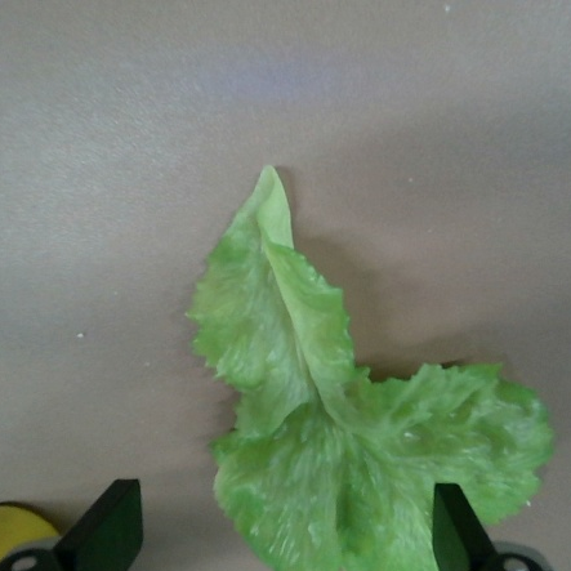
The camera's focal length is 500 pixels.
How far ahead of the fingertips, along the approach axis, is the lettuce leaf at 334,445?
approx. 1.9 cm

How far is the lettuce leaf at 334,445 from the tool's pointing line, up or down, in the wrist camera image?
up: 0.9 cm

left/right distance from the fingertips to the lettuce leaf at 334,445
right: 1.5 cm

